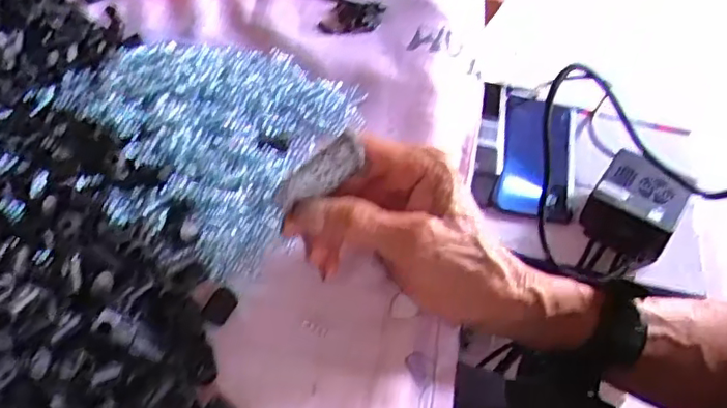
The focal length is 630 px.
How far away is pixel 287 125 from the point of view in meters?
0.415

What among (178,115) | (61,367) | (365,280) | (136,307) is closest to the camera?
(61,367)

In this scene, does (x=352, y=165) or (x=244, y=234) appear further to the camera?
(x=244, y=234)

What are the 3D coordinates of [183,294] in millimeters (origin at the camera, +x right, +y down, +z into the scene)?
(-95, 48, 335)

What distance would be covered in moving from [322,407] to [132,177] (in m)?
0.177

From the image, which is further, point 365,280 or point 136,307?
point 365,280

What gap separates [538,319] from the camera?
33.3 cm

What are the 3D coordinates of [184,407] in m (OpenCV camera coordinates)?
(-0.082, 0.093, 0.290)

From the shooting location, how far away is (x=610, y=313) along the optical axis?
0.354 m

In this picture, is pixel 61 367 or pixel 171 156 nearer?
pixel 61 367

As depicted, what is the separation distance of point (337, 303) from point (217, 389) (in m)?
0.074

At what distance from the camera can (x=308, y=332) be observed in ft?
1.078

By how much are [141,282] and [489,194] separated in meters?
0.359

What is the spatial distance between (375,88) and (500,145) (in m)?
0.190

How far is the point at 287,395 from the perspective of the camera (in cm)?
30.8

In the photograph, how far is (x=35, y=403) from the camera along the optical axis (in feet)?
0.905

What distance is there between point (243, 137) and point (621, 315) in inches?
9.64

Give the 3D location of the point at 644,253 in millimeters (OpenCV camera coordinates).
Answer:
(242, 42, 545)

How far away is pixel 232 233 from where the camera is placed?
0.362 meters

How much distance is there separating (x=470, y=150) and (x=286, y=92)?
0.135 m

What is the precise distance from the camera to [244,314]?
1.103ft

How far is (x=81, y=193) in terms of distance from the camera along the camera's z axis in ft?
1.196

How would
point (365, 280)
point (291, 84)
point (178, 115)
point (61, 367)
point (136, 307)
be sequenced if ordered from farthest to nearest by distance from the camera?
point (291, 84) → point (178, 115) → point (365, 280) → point (136, 307) → point (61, 367)
